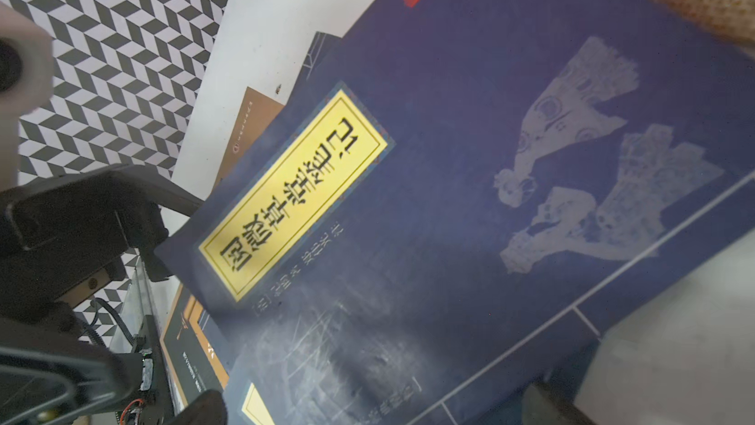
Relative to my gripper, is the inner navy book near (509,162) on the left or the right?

right

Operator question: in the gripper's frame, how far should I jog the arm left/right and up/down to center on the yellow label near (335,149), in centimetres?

left by 0.5 and up by 6.0

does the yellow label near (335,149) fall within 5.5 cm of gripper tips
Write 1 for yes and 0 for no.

0

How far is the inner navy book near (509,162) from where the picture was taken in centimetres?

9.6

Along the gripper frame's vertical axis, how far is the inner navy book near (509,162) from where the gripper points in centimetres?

up by 6.2

